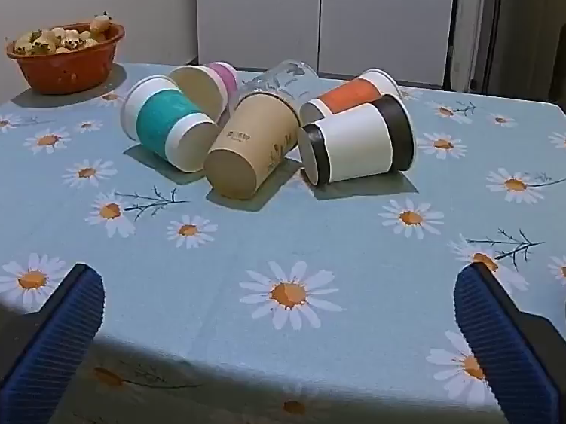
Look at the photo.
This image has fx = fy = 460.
Prompt: Does hugging the right side of the frame give more or less clearance from the teal-banded cup at pixel (168, 123) than hugging the left side?
Response: More

Prompt: Pushing the teal-banded cup at pixel (168, 123) from its left side in the image, would it travel toward the edge or the middle of the photo?
Response: The middle

